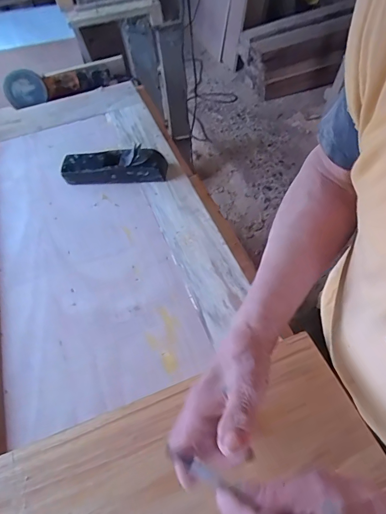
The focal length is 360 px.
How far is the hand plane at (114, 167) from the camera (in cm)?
71.1
